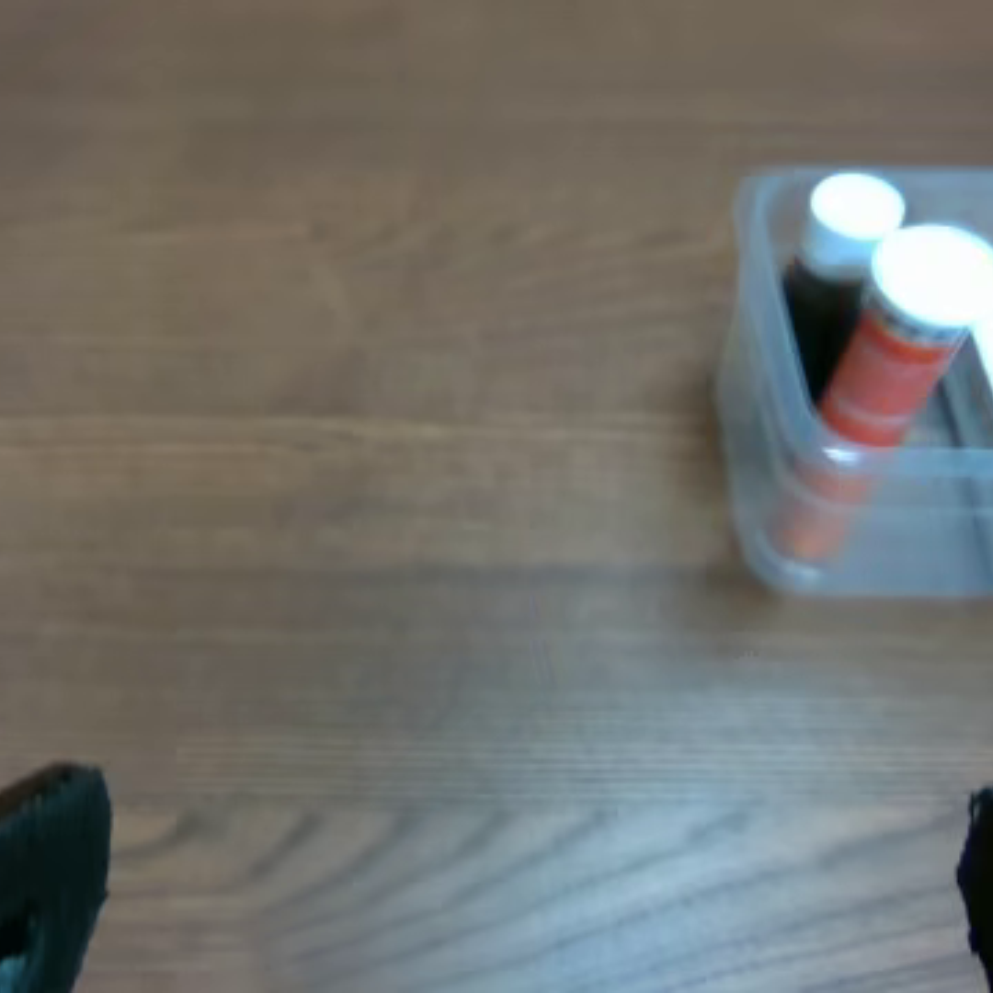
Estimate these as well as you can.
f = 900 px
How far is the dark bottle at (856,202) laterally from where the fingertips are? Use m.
0.102 m right to line up with the dark bottle at (856,202).

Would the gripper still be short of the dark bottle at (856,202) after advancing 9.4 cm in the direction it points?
Yes.

